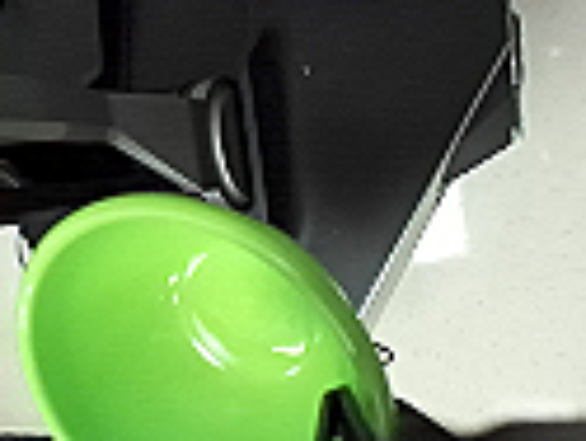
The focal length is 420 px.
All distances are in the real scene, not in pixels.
Between the spot at (x=180, y=204) and the spot at (x=227, y=199), what's the distance?

About 23.3 cm.

Estimate how far from the lens the bright green bowl seen at (x=185, y=330) is.

About 17.3 cm.

What's the distance between the bright green bowl seen at (x=185, y=330) and the spot at (x=147, y=307)?

About 1.8 cm.

Which has more distance from the camera: the spot at (x=147, y=307) or the spot at (x=82, y=222)?

The spot at (x=147, y=307).

Which is the far one, the spot at (x=227, y=199) or the spot at (x=386, y=401)?

The spot at (x=227, y=199).

Do you think the spot at (x=180, y=204) or the spot at (x=232, y=265) is closer to the camera?

The spot at (x=180, y=204).

Need depth of the spot at (x=349, y=354) from the camera.

About 13.7 cm.

